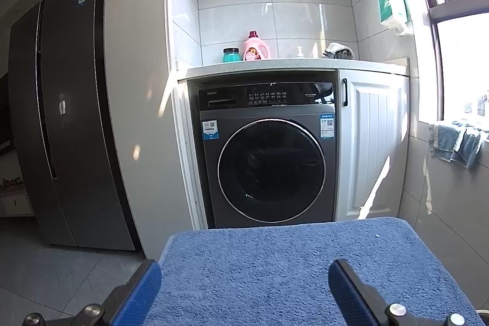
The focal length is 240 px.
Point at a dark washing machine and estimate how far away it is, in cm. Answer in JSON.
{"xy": [270, 163], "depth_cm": 100.8}
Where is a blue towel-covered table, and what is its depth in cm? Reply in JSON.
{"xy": [268, 306], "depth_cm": 34.0}
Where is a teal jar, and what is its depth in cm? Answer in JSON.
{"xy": [231, 54], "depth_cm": 130.3}
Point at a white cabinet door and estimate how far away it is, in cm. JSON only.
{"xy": [375, 152], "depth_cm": 100.9}
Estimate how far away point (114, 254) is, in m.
1.302
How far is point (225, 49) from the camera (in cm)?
129.7
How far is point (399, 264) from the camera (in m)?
0.374
